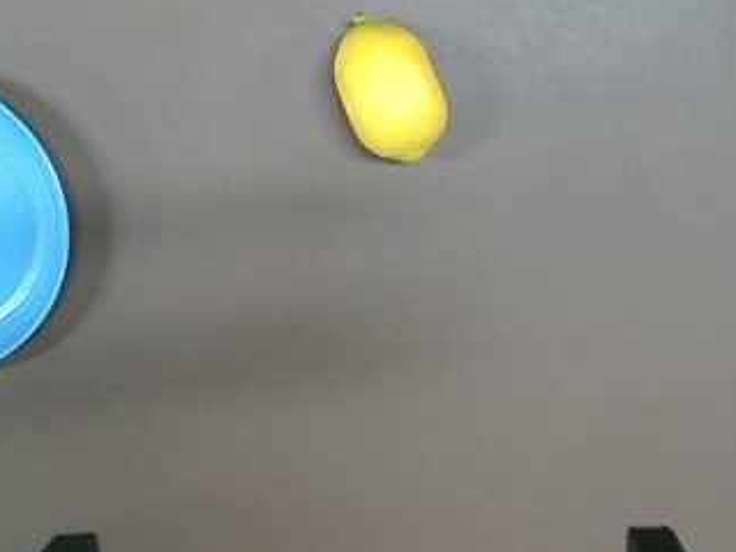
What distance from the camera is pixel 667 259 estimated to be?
57.9cm

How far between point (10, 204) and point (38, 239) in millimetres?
28

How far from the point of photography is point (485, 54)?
557 millimetres

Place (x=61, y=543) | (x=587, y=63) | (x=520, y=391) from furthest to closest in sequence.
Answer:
(x=520, y=391) → (x=587, y=63) → (x=61, y=543)

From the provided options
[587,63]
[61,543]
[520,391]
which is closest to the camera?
[61,543]

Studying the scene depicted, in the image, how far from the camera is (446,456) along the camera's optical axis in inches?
24.22

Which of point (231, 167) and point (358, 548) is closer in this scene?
point (231, 167)

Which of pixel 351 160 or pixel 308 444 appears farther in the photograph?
pixel 308 444

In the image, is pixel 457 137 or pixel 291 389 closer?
pixel 457 137

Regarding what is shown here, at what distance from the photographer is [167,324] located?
60.6cm

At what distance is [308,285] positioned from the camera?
23.43 inches

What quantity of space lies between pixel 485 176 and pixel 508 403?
0.154 metres

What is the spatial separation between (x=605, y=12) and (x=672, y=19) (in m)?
0.043

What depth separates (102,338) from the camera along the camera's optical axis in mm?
610

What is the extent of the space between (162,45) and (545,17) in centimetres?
24.3

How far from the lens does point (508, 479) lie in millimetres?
617

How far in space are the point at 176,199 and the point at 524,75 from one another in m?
0.239

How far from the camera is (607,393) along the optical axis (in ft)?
1.969

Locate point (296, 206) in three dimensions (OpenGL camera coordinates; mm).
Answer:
(-46, 46, -585)

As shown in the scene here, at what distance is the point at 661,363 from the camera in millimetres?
594

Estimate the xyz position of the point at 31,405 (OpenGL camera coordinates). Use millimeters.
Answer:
(-226, -86, -622)

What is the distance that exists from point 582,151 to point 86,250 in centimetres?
33.0

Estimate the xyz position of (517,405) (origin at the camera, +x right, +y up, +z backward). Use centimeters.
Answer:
(10.2, -8.7, -60.5)
